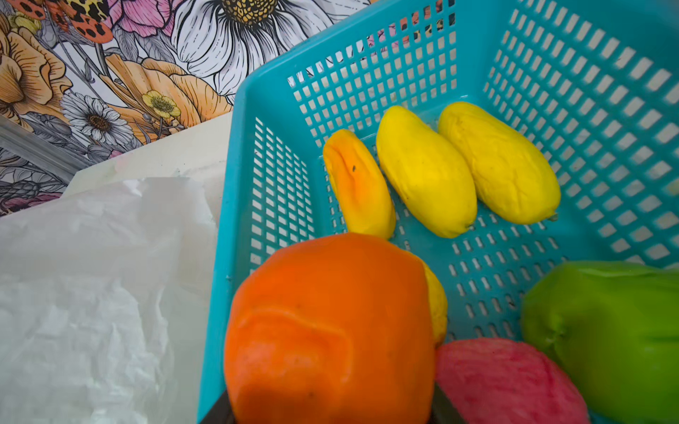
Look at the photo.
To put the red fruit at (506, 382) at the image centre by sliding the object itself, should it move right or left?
Left.
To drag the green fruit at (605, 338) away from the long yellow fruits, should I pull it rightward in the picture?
Yes.
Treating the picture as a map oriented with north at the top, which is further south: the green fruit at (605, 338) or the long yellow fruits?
The green fruit.
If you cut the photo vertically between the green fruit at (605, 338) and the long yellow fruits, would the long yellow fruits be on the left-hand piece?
Yes.
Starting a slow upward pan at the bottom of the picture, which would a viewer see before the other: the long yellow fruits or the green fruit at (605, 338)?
The green fruit.
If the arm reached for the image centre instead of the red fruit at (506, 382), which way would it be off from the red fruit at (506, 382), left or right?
Left.
